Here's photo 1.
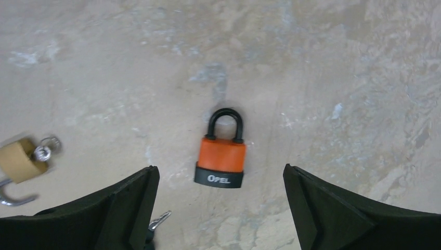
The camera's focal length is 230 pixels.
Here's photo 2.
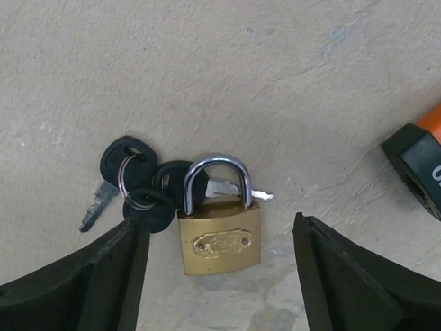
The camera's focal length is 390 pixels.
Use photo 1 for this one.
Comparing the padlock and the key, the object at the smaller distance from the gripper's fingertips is the padlock.
